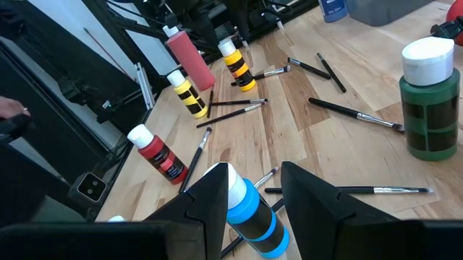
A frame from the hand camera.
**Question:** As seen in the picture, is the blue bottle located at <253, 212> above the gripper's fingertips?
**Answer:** no

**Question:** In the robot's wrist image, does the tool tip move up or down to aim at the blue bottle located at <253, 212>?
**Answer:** down

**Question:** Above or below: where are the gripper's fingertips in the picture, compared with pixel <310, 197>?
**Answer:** above

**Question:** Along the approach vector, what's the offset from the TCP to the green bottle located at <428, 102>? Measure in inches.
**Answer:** 2.5

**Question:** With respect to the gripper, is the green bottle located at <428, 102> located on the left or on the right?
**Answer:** right

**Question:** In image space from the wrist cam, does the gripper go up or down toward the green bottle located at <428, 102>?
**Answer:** up

